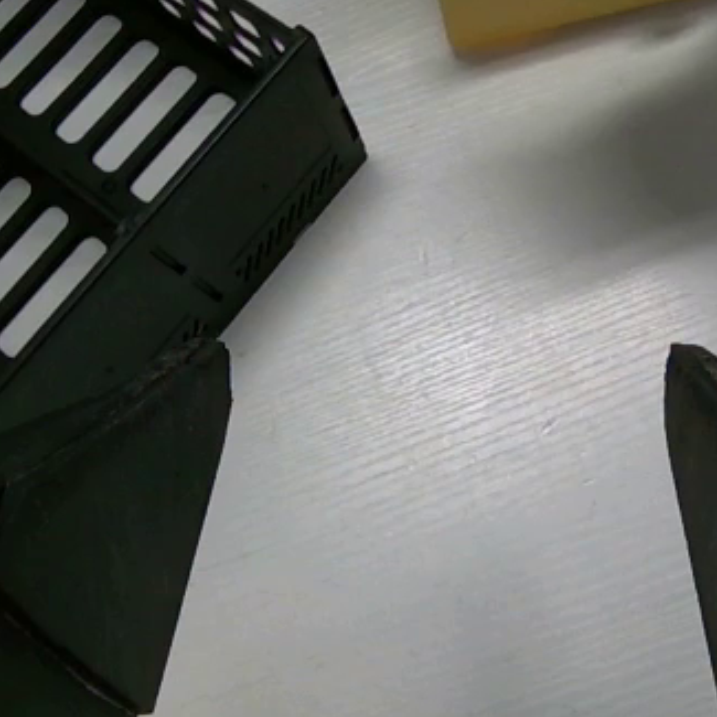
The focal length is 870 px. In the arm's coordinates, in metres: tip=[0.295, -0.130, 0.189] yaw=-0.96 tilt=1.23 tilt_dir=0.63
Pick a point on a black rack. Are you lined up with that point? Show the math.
Black rack: at (60, 148)
Going straight down, the gripper lands at: (486, 476)
Error right in the image ≈ -0.185 m
Error up in the image ≈ 0.140 m
Image right, in the arm's axes = (cos(yaw), sin(yaw)) = (cos(-0.96), sin(-0.96)) = (0.574, -0.819)
Image up, in the arm's axes = (-sin(yaw), cos(yaw)) = (0.819, 0.574)
Move = error right × image right + error up × image up = -0.185 × (0.574, -0.819) + 0.140 × (0.819, 0.574) = (0.008, 0.232) m
New position = tip + move = (0.295, -0.130) + (0.008, 0.232) = (0.303, 0.102) m
Distance to move = √(0.008² + 0.232²) = 0.232 m
Lined up (within 0.02 m)? 0.232 ≥ 0.02, so no
